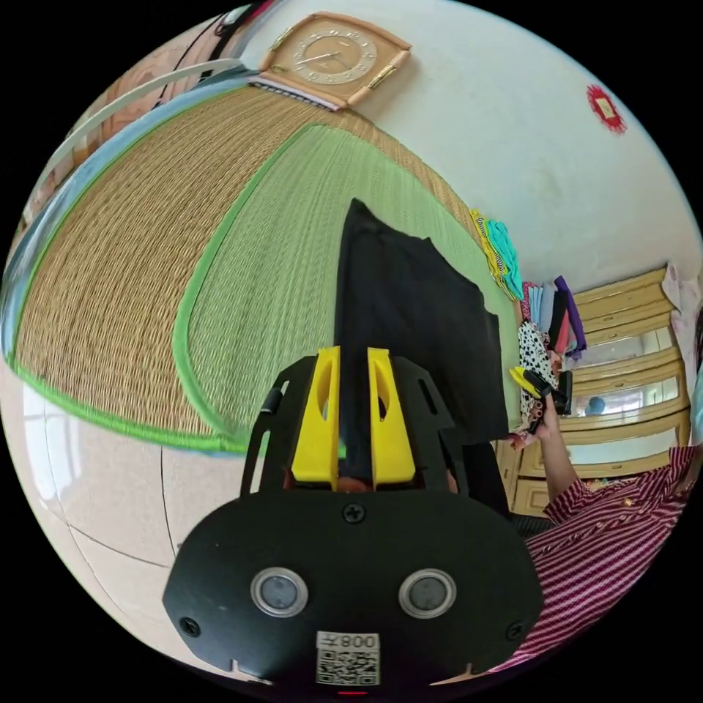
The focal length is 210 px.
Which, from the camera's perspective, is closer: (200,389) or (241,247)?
(200,389)

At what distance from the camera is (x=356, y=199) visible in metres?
0.30

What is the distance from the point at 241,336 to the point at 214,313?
0.121ft

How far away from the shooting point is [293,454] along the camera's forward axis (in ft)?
0.22

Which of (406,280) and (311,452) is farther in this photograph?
(406,280)

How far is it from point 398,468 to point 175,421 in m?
0.19

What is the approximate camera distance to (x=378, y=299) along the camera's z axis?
0.27 metres

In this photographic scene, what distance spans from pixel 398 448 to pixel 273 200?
12.12 inches

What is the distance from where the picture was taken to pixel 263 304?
0.661 ft

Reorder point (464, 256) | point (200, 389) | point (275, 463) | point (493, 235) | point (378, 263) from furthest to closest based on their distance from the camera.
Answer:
point (493, 235) → point (464, 256) → point (378, 263) → point (200, 389) → point (275, 463)

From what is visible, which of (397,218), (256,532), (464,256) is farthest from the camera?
(464,256)

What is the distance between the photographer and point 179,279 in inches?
6.00

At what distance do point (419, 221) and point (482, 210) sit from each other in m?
0.65

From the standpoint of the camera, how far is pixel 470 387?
1.296 feet

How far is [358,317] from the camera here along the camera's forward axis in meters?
0.26

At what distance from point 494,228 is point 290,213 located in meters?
0.89

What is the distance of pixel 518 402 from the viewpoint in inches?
27.29

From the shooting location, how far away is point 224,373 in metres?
0.17

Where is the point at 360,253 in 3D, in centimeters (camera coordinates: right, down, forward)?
(0.9, -15.1, 27.2)

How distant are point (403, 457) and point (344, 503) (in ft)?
0.09

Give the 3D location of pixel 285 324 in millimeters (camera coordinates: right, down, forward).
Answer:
(-74, -38, 213)

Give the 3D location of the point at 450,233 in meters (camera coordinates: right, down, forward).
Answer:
(0.290, -0.377, 0.511)

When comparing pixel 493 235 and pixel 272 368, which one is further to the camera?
pixel 493 235
